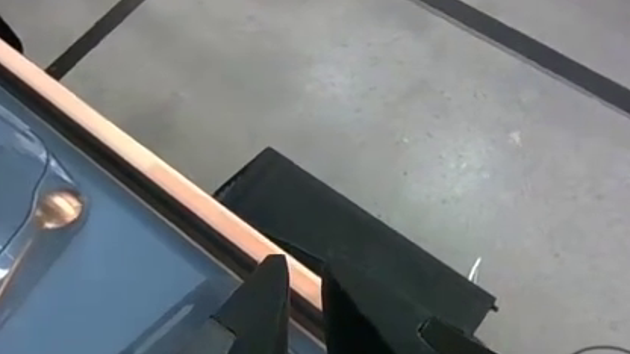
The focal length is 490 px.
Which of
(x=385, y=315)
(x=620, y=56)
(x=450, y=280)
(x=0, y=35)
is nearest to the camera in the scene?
(x=385, y=315)

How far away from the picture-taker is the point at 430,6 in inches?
63.75

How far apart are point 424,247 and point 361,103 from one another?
0.46 m

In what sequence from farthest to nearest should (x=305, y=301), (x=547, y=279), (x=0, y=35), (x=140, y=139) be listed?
1. (x=140, y=139)
2. (x=547, y=279)
3. (x=0, y=35)
4. (x=305, y=301)

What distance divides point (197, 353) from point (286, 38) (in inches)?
62.12

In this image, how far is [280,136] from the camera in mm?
1432

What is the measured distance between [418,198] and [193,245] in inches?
38.89

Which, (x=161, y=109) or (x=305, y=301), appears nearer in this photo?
(x=305, y=301)

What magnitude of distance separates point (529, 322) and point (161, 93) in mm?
1194

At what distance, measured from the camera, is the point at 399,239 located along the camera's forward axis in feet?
2.76

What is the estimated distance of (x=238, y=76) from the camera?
1.51m

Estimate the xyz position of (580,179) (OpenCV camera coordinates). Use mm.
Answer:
(705, 7, 1385)

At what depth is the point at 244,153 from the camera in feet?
4.62

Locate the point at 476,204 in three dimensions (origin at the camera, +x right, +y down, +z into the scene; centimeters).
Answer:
(42.4, 7.5, 135.5)

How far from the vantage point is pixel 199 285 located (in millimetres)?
440

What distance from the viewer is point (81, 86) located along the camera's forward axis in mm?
1500

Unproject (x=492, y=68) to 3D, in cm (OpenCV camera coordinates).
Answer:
(52.1, -31.9, 152.4)

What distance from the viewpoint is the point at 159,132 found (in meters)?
1.44

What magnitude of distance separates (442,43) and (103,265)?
135.2 cm

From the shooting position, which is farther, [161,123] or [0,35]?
[161,123]

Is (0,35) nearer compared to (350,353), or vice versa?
(350,353)

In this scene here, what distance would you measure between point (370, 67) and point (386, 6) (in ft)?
0.78

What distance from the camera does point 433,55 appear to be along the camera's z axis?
154.5cm
